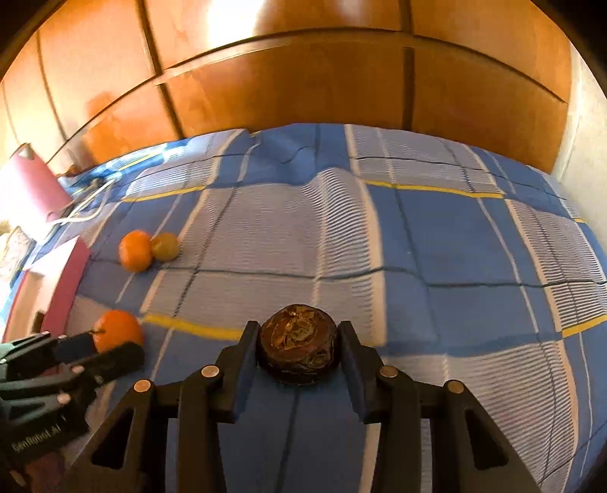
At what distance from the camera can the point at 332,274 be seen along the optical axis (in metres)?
0.15

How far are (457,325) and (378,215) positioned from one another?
9.7 centimetres

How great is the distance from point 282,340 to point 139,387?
0.218ft

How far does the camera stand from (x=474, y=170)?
0.20 m

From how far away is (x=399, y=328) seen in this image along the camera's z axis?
11.5cm

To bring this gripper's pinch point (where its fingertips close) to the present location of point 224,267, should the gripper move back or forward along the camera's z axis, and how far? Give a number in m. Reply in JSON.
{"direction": "forward", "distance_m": 0.040}

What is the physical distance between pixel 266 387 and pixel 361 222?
0.399 feet

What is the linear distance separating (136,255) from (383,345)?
0.20 meters

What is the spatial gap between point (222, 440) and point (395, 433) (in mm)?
93

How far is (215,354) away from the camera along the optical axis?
127 mm

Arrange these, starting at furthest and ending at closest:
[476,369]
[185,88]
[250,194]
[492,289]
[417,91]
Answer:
[185,88]
[417,91]
[250,194]
[492,289]
[476,369]

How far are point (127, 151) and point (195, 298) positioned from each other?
0.44 metres

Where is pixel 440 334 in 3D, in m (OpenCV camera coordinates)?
(0.083, 0.041, 0.114)

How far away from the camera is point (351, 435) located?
8.9 cm

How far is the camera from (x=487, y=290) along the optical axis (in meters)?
0.12

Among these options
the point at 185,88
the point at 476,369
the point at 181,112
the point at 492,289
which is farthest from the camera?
the point at 181,112

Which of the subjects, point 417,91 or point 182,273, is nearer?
point 182,273

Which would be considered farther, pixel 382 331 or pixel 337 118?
pixel 337 118

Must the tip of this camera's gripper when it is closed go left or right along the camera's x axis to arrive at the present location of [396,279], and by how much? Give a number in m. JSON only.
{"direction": "right", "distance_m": 0.056}

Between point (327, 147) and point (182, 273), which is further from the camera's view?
point (327, 147)

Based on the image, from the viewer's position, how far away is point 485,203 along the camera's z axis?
0.17 m

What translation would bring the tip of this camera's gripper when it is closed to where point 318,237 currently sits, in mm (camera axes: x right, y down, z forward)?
(14, -57, 44)

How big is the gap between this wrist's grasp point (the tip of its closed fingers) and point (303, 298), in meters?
0.02

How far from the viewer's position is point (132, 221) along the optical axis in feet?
0.77

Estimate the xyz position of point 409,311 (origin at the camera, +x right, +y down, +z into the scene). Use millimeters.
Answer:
(62, 26, 118)

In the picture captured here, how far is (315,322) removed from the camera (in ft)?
0.36

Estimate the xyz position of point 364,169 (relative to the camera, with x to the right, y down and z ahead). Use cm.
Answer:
(6.8, -9.7, 21.9)
